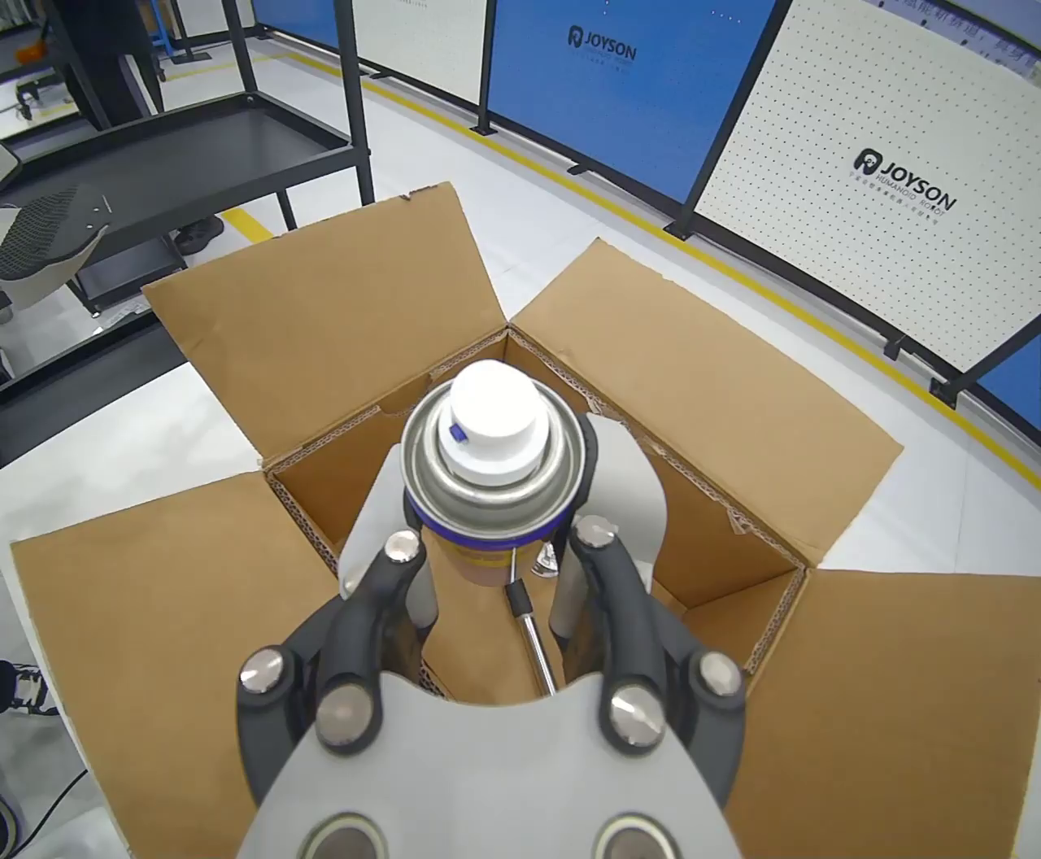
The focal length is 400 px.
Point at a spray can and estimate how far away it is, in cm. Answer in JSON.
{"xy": [492, 443], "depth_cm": 7.5}
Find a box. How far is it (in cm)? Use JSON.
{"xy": [327, 326], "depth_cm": 26.4}
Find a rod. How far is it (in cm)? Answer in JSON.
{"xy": [532, 630], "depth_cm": 34.8}
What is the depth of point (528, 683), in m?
0.34
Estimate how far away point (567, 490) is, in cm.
9.0
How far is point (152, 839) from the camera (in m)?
0.12
